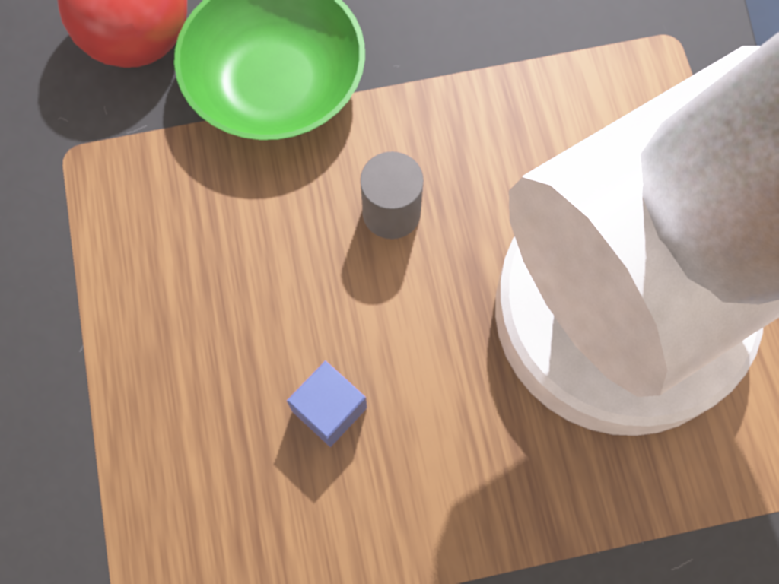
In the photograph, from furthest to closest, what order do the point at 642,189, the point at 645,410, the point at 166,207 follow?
the point at 166,207, the point at 645,410, the point at 642,189

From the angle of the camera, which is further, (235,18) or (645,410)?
(235,18)

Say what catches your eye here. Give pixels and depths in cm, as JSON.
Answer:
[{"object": "cube", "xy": [327, 403], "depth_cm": 47.4}, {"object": "bowl", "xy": [269, 64], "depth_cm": 56.5}]

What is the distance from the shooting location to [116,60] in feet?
1.759

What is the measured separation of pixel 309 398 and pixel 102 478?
0.392 ft

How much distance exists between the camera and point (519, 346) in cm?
47.9

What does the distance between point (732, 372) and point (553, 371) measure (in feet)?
0.297

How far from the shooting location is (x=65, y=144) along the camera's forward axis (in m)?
0.553

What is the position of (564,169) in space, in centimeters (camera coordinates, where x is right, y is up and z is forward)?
(6.8, 4.7, 36.2)

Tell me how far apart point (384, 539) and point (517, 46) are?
304mm

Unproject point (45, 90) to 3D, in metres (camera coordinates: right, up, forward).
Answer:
(-0.208, 0.122, 0.565)

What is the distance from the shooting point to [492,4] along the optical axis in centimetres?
58.3

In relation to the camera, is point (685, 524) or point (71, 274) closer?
point (685, 524)

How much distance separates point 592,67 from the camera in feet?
1.865

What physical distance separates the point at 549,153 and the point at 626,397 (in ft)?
0.522

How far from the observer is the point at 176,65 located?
0.537 metres

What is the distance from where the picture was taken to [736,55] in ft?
1.277

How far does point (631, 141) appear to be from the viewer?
359 mm
